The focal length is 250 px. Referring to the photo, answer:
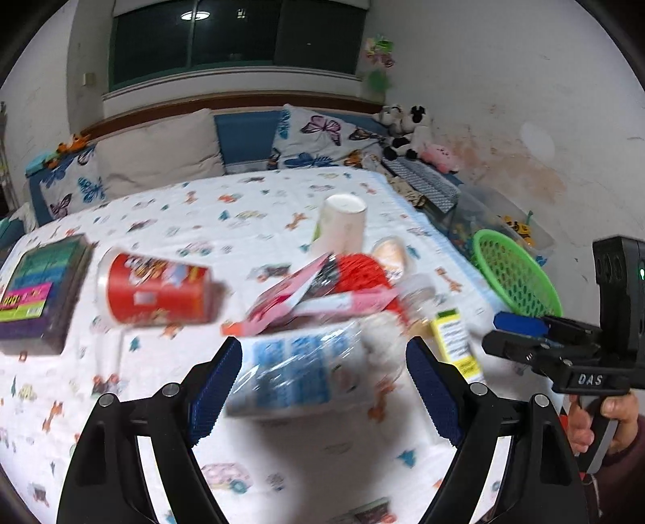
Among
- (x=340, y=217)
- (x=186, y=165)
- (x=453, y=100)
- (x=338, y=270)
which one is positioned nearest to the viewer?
(x=338, y=270)

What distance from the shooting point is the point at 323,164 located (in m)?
1.120

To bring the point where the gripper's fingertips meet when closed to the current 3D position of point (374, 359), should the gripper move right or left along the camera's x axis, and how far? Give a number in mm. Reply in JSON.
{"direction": "right", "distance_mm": 42}

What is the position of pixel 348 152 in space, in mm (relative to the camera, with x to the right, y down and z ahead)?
(135, -616, 1146)

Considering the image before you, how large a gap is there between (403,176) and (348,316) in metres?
1.216

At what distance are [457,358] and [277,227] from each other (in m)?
0.306

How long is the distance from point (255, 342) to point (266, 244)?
0.621 ft

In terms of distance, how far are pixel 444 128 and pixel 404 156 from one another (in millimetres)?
309

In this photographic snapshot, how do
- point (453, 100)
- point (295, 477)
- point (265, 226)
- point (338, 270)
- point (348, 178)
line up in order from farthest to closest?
point (453, 100) > point (348, 178) > point (265, 226) > point (338, 270) > point (295, 477)

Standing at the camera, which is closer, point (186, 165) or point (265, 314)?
point (265, 314)

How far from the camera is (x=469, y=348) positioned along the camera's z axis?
17.7cm

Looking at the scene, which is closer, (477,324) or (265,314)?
(265,314)

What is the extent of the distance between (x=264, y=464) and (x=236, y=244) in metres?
0.279

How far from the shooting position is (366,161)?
114.6cm

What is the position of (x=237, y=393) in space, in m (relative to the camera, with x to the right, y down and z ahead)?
(-0.061, 0.086, 0.158)

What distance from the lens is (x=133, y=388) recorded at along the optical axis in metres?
0.172

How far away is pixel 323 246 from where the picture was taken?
1.016 feet

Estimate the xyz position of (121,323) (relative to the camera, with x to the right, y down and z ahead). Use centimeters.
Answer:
(-20.6, 5.0, 19.1)

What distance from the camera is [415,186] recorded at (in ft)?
3.766

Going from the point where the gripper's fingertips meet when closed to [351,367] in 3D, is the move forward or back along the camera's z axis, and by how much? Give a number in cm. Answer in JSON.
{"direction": "forward", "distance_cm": 3.4}

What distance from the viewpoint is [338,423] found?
188 mm

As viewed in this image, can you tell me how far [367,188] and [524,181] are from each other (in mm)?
871

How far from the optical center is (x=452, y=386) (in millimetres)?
68

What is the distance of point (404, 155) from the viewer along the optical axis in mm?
1215

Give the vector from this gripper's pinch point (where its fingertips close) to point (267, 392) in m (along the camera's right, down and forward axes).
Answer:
(-0.038, 0.048, 0.028)

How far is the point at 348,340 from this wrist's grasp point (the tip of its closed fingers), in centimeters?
5.3

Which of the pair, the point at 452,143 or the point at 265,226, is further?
the point at 452,143
